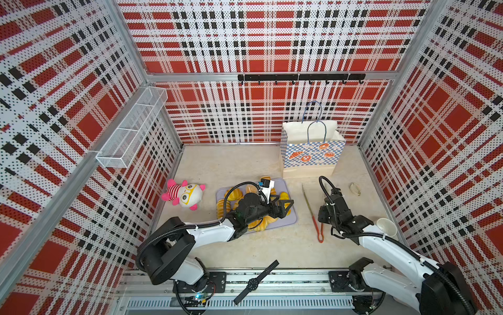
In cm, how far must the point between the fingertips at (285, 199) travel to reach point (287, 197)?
17.6
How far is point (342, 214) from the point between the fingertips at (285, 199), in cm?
23.2
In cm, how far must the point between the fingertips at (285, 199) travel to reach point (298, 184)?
24.3
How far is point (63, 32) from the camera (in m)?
0.552
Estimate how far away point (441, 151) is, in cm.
71.8
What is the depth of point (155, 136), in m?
1.018
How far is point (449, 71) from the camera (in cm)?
68.4
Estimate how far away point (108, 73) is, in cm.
71.2
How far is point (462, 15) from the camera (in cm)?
64.0
